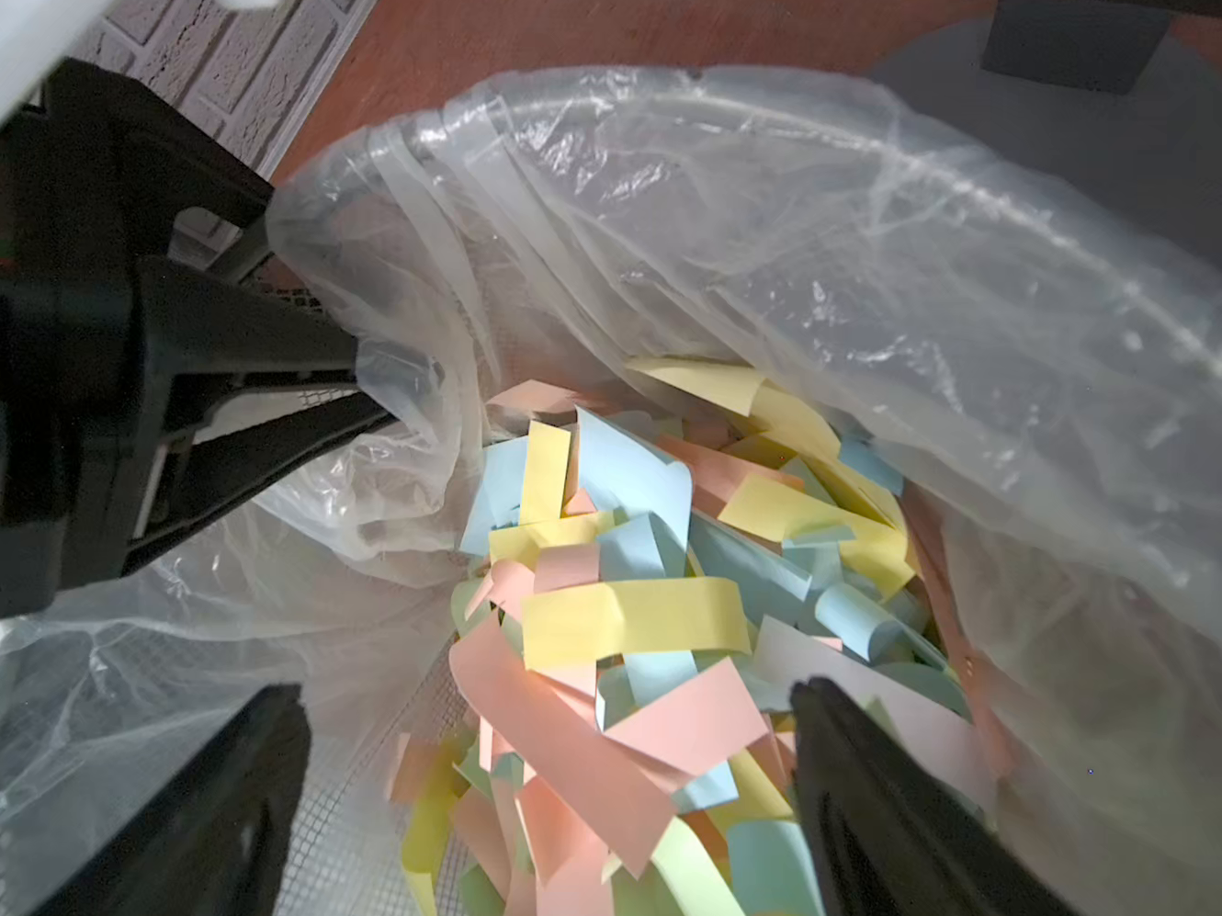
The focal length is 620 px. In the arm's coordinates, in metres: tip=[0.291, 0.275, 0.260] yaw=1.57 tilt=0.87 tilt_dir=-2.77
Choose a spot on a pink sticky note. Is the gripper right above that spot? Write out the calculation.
Pink sticky note: at (588, 770)
Where the gripper would land: (674, 668)
Error right in the picture ≈ -0.020 m
Error up in the picture ≈ -0.021 m
Picture right, in the arm's axes = (cos(yaw), sin(yaw)) = (cos(1.57), sin(1.57)) = (0.001, 1.000)
Picture up, in the arm's axes = (-sin(yaw), cos(yaw)) = (-1.000, 0.001)
Move = error right × picture right + error up × picture up = -0.020 × (0.001, 1.000) + (-0.021) × (-1.000, 0.001) = (0.021, -0.020) m
New position = tip + move = (0.291, 0.275) + (0.021, -0.020) = (0.312, 0.255) m
Length of the move = √(0.021² + (-0.020)²) = 0.029 m
Lined up (within 0.02 m)? 0.029 ≥ 0.02, so no
